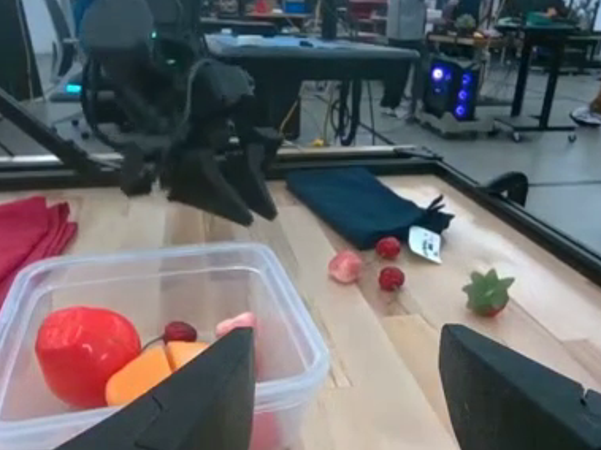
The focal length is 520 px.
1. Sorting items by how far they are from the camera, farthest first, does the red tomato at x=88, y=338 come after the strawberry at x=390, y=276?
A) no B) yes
B) yes
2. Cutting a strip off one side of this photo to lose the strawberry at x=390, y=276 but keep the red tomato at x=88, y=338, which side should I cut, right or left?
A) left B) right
B) right
